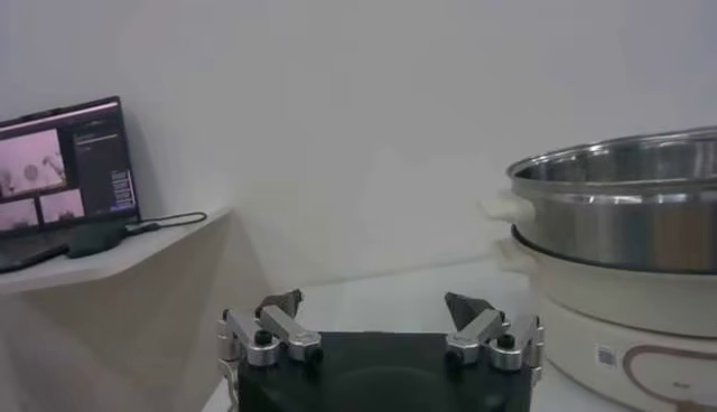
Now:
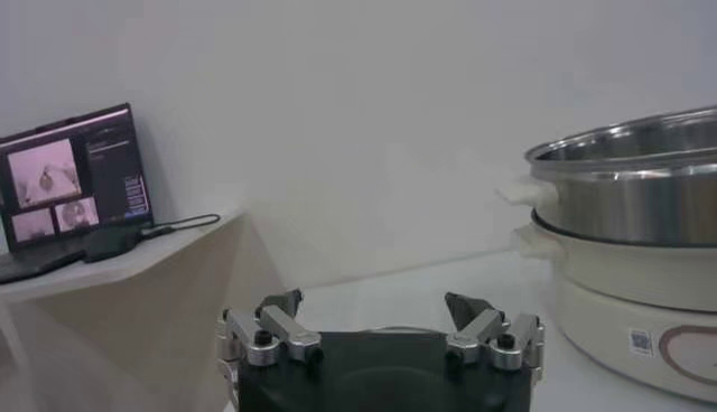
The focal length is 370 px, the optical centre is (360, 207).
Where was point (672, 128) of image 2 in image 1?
[649, 149]
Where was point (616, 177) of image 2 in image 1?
[591, 200]
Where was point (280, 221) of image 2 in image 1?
[268, 220]
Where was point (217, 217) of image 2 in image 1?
[204, 216]
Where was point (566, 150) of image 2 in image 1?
[547, 165]
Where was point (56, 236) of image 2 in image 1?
[40, 227]
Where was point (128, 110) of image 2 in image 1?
[117, 103]
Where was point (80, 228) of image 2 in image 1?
[64, 220]
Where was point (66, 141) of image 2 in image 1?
[53, 132]
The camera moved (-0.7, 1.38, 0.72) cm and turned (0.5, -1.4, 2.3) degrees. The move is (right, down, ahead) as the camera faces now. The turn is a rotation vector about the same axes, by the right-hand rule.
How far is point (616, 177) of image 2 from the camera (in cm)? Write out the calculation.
Match in image 1: (591, 200)
Lens distortion: small
Without the rotation = (591, 200) rotated by (-0.5, 1.4, -2.3) degrees = (603, 194)
Parallax in y = 194 − 177 = 17 px
Pixels from centre = 194 − 207 = -13 px
Depth = (focal length × move down − pixels from centre × move ahead) ÷ parallax = (370 × 1.38 − (-13) × 0.72) ÷ 17 = (510.6 − (-9.36)) ÷ 17 = 519.96 ÷ 17 = 30.6 cm
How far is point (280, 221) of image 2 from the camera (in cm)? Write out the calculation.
Match in image 1: (268, 220)
Lens distortion: small
Without the rotation = (268, 220) rotated by (-0.5, 1.4, -2.3) degrees = (278, 227)
Parallax in y = 227 − 221 = 6 px, too small to triangulate
Depth by eye ≈ 78.2 cm
